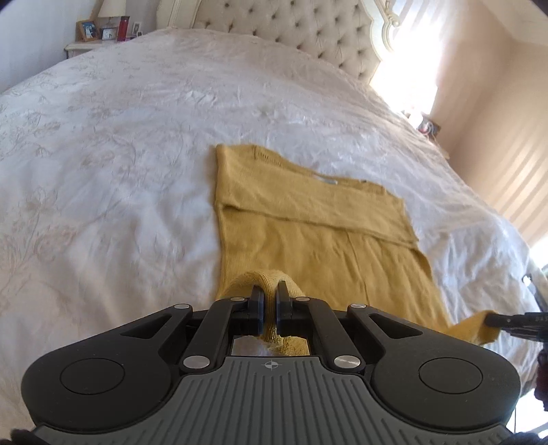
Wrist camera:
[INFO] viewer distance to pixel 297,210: 15.1 in
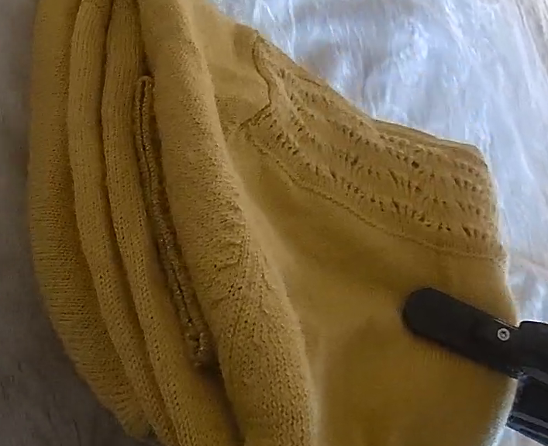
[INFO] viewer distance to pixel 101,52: 6.0 in
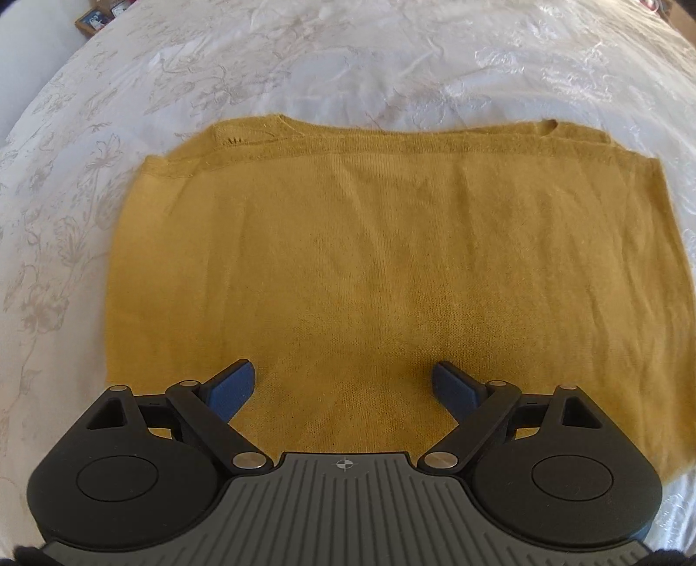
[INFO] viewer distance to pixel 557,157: 6.7 in
